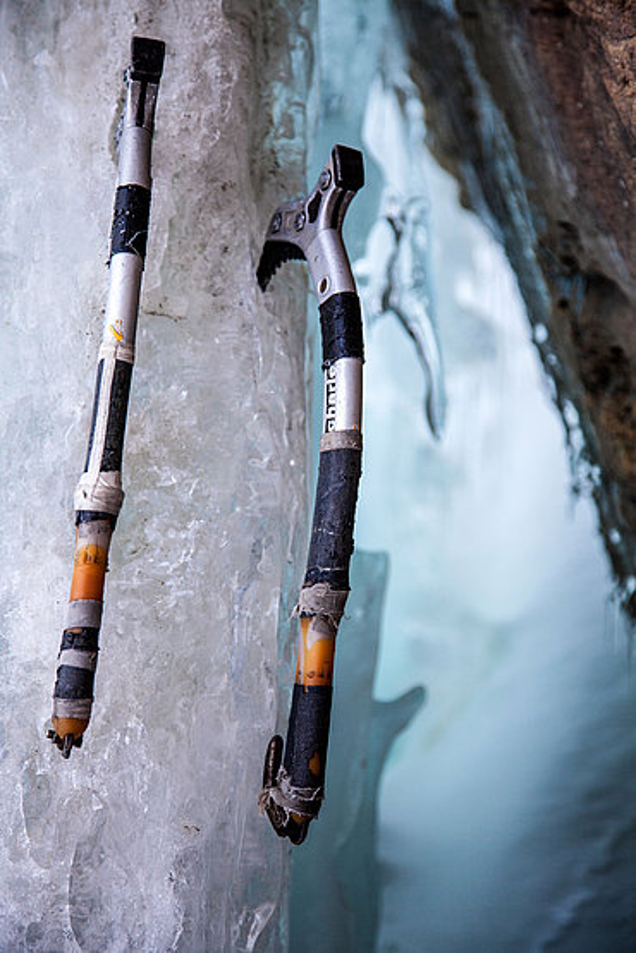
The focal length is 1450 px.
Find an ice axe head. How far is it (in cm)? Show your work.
Pixel: (317, 227)
Endpoints: (263, 291), (349, 148)
Span in pixels = √((349 - 263)² + (291 - 148)²) = 167 px
Physical span ≈ 11.6 cm
Distance = focal length · physical span / span in pixels = 1450 · 11.6 / 167 = 100.7 cm
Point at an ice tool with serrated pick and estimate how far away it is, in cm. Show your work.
Pixel: (110, 402)
Endpoints: (69, 752), (152, 42)
Span in pixels = √((152 - 69)² + (752 - 42)²) = 715 px
Physical span ≈ 47.1 cm
Distance = focal length · physical span / span in pixels = 1450 · 47.1 / 715 = 95.5 cm
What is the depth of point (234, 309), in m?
1.07
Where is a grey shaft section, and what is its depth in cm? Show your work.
Pixel: (122, 306)
Endpoints: (117, 359), (128, 253)
Span in pixels = √((128 - 117)² + (359 - 253)²) = 107 px
Physical span ≈ 7.2 cm
Distance = focal length · physical span / span in pixels = 1450 · 7.2 / 107 = 97.6 cm
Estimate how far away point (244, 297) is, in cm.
107.0
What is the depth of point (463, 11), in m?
1.30
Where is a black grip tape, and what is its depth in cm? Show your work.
Pixel: (334, 517)
Endpoints: (332, 588), (342, 450)
Span in pixels = √((342 - 332)² + (588 - 450)²) = 138 px
Physical span ≈ 9.1 cm
Distance = focal length · physical span / span in pixels = 1450 · 9.1 / 138 = 95.6 cm
